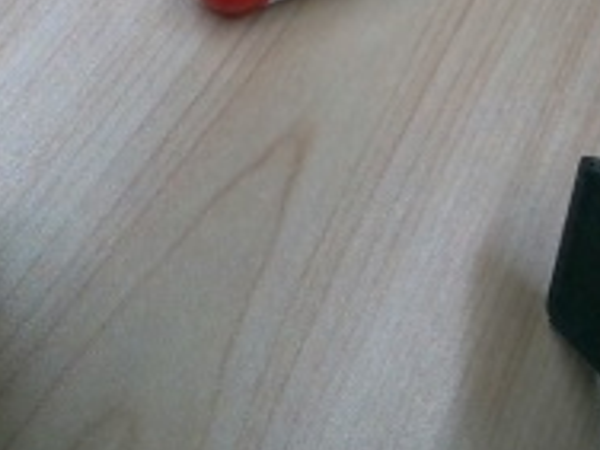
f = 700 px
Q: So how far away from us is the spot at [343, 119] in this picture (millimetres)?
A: 112 mm
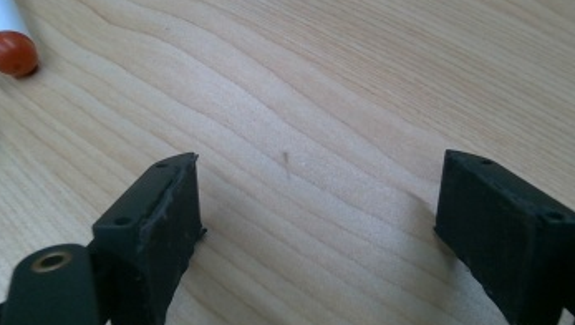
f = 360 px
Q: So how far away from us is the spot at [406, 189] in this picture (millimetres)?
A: 111 mm
